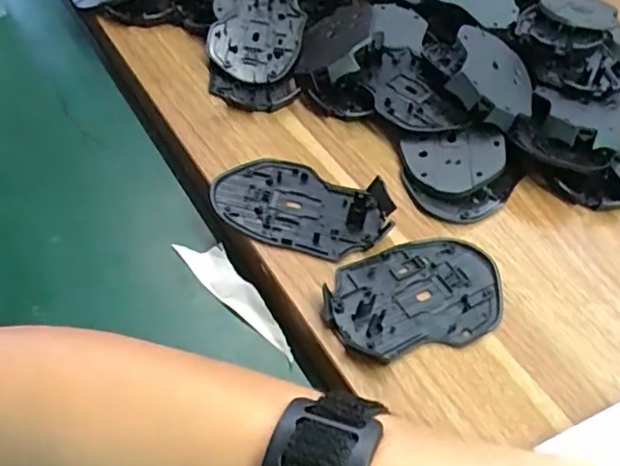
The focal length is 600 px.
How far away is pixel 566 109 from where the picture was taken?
0.469m

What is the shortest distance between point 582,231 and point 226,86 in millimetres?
285

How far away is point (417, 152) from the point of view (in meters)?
0.437

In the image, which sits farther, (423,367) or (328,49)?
(328,49)

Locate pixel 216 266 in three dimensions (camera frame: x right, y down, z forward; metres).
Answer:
(-0.060, 0.021, 0.382)

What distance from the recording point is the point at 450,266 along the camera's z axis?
376 millimetres

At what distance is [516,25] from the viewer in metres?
0.544

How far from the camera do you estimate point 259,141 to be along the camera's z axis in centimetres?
43.2

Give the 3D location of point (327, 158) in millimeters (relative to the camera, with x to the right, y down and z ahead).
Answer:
(13, -54, 430)

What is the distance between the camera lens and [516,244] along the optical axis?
0.400 metres

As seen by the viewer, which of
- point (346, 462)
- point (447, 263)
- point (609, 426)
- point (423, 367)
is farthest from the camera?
point (447, 263)

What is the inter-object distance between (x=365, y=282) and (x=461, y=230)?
0.085 meters

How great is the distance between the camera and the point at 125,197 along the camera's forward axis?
411 mm

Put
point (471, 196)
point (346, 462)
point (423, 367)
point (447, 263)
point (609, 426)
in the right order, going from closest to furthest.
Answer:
1. point (346, 462)
2. point (609, 426)
3. point (423, 367)
4. point (447, 263)
5. point (471, 196)

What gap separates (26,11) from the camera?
1.704 feet

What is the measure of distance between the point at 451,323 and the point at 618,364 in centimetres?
9.9

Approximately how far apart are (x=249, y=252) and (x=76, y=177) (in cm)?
14.6

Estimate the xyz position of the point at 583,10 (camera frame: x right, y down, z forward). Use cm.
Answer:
(27.3, -22.2, 58.7)

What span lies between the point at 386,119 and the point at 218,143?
0.127m

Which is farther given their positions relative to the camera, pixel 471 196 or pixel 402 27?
pixel 402 27

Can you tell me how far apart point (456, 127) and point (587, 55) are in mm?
168

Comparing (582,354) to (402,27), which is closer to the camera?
(582,354)

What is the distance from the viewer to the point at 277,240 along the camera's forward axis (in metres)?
0.373
